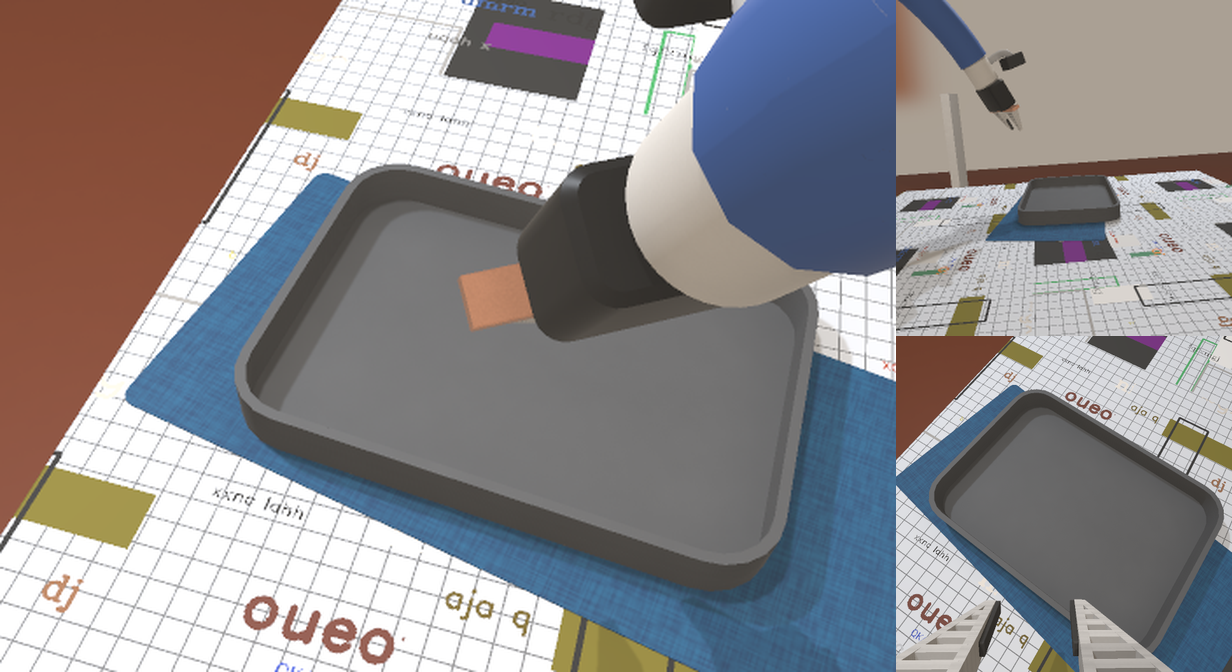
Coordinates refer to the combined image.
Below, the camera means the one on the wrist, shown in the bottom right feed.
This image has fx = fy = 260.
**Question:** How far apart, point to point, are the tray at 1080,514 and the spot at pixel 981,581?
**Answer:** Somewhere around 13.0cm.

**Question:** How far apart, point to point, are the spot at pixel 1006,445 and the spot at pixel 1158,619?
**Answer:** Somewhere around 25.7cm.

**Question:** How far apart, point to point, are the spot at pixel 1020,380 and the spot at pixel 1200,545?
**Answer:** Somewhere around 31.2cm.

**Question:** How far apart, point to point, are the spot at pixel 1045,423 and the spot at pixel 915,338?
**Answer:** Somewhere around 152.7cm.

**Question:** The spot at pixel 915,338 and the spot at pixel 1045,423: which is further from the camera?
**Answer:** The spot at pixel 915,338 is the more distant one.

